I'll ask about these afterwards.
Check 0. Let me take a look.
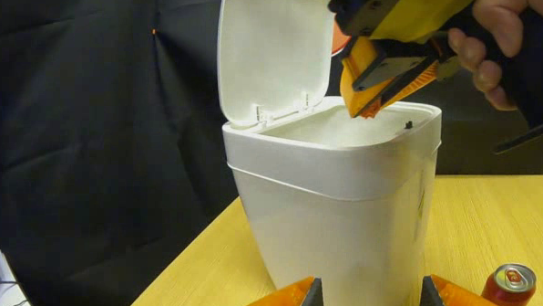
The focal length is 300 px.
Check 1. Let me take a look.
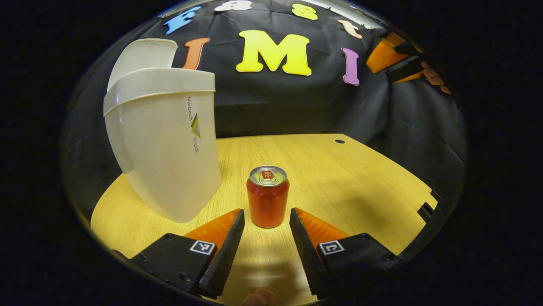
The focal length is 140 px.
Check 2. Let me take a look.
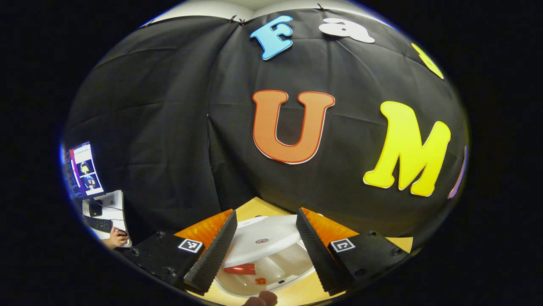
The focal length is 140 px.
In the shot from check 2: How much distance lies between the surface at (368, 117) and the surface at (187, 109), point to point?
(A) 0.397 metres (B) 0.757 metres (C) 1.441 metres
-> (B)
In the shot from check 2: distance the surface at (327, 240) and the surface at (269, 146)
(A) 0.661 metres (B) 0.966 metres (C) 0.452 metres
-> (C)
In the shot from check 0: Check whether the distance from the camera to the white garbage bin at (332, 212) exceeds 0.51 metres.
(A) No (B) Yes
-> (A)
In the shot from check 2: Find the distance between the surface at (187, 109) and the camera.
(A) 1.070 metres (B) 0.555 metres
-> (B)
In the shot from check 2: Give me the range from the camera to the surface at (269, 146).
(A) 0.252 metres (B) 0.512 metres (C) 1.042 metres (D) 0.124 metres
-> (B)
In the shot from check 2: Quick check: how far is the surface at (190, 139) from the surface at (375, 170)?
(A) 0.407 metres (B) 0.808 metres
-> (B)
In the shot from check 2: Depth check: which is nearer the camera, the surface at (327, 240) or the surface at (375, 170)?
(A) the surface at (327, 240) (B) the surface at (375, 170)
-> (A)
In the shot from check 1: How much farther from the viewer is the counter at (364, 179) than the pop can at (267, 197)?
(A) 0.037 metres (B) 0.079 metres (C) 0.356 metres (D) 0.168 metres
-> (D)
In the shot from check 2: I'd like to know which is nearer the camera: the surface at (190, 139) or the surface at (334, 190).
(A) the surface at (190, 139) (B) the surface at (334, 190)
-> (B)
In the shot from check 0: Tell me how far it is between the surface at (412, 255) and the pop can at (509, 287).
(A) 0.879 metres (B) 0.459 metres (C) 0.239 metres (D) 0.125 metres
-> (D)
